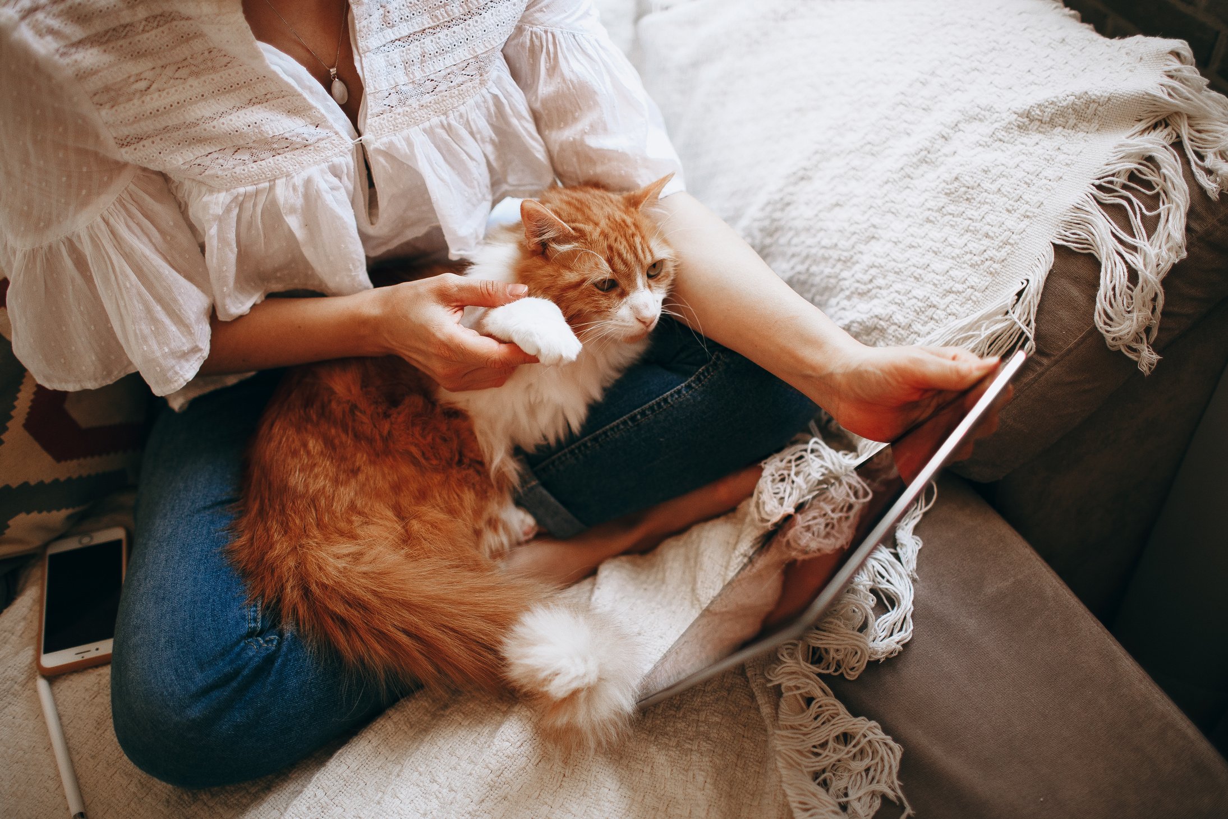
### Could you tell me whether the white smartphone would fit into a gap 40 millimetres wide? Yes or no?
no

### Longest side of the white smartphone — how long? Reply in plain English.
Lengthwise, the white smartphone comes in at around 128 millimetres.

